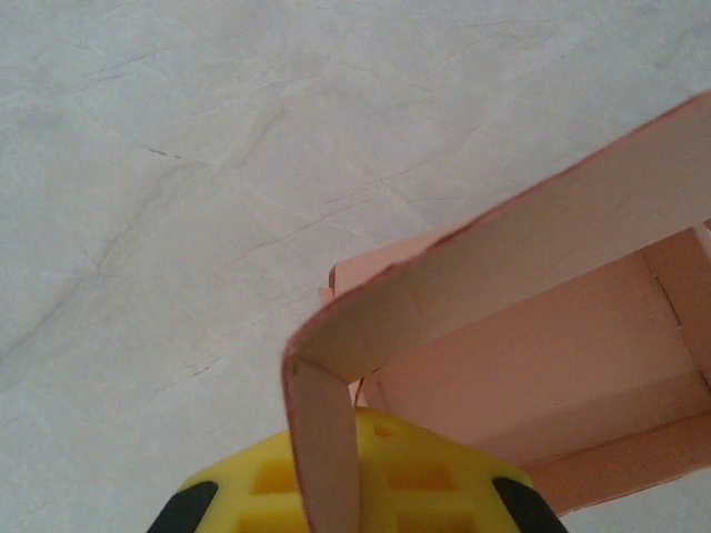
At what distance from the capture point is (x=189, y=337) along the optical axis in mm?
208

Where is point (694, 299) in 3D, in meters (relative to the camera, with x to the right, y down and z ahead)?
(0.142, 0.013, 0.177)

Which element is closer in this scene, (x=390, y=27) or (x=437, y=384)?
(x=437, y=384)

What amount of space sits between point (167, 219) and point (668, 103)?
26.7 centimetres

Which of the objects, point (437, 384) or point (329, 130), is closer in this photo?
point (437, 384)

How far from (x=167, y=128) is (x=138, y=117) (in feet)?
0.058

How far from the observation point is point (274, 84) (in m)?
0.233

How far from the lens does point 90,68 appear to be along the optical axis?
237 millimetres

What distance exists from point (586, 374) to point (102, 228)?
0.239 m

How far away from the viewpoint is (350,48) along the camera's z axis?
23.7 centimetres

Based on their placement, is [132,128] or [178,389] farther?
[132,128]

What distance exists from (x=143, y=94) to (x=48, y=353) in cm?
14.1

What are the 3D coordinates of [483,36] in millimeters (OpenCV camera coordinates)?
(74, -127, 237)

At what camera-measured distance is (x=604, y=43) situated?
23.4 cm

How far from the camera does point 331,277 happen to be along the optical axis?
0.684 feet

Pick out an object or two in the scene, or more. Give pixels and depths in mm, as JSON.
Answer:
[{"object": "counter", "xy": [167, 223], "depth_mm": 219}, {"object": "paper box", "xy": [533, 344], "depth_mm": 192}]

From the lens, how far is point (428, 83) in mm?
232

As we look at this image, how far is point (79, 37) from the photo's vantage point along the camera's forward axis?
0.241m
